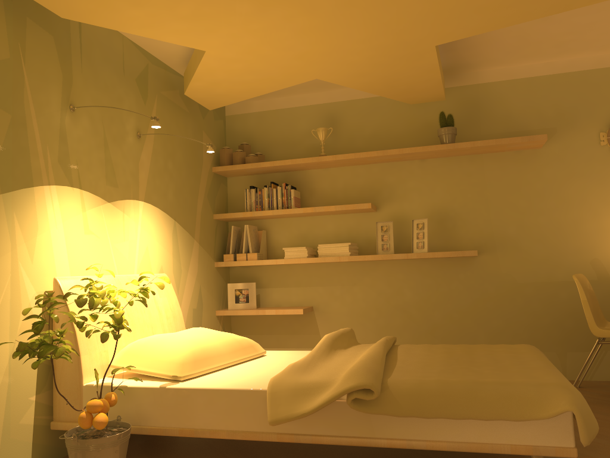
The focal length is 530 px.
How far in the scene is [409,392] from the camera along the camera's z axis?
2.04 meters

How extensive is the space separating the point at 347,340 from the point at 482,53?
2317 millimetres

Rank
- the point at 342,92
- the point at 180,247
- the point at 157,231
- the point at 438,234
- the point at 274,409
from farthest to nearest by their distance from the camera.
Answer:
the point at 342,92 > the point at 438,234 > the point at 180,247 > the point at 157,231 > the point at 274,409

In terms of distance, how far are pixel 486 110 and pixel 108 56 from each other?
2.80m

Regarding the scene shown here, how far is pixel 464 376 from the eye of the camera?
84.1 inches

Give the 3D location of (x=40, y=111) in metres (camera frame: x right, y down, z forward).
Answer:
(-1.31, -0.58, 2.61)

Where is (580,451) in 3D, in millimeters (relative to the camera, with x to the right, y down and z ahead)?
(1270, 1023, 2435)

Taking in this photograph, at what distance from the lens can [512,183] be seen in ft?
13.4

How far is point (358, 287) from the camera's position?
4.35 meters

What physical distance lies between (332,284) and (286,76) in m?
1.78

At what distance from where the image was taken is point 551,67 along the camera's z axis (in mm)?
4053

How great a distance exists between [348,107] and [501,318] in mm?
2104

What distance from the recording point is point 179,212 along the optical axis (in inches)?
153

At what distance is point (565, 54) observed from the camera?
393 cm

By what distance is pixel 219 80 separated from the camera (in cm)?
350

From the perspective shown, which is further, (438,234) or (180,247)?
(438,234)

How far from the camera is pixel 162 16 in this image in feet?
8.56

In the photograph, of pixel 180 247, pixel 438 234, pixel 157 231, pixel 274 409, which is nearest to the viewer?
pixel 274 409

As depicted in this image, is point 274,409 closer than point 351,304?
Yes

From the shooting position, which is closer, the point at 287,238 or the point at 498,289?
the point at 498,289

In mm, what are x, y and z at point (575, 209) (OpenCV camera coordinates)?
(2019, -149, 3940)

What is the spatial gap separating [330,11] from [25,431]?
2.45m

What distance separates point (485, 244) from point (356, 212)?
1.03m
